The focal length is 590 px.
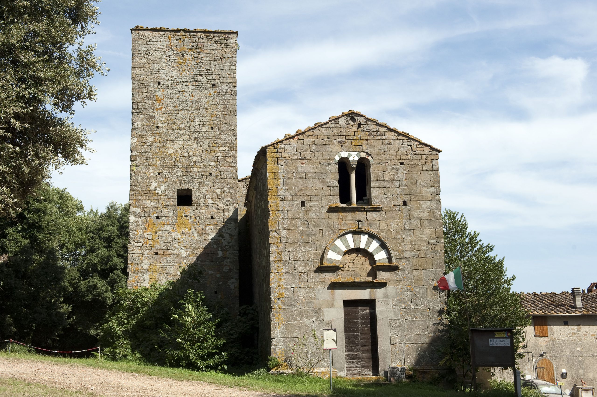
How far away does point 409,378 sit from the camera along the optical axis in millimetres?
14820

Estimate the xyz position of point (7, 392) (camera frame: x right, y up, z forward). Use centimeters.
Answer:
(-510, -340, 1042)

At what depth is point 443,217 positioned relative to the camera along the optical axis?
2255cm

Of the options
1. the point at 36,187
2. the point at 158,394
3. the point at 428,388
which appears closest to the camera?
the point at 158,394

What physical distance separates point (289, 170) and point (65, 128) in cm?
619

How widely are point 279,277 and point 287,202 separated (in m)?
1.97

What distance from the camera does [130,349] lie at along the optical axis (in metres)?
18.4

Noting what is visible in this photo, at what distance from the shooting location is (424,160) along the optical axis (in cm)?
1627

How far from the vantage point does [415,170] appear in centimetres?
1617

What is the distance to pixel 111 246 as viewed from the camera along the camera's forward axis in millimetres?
29828

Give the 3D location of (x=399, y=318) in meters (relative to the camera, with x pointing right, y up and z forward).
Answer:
(2.58, -3.07, 15.20)

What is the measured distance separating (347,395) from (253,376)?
9.76 ft

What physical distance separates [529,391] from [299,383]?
558 cm

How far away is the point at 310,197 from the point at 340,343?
12.6 ft

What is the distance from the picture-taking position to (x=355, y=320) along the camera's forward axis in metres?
15.2

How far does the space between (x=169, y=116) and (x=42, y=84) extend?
6950 millimetres

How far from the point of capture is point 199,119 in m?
22.3

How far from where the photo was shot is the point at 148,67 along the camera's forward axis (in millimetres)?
22500

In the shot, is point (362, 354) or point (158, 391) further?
point (362, 354)

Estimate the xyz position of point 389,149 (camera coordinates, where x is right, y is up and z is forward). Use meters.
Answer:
(2.48, 1.34, 16.22)

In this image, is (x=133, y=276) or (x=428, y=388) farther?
(x=133, y=276)

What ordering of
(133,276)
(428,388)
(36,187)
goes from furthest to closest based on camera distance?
(133,276)
(36,187)
(428,388)

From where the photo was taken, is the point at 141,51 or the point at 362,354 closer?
the point at 362,354
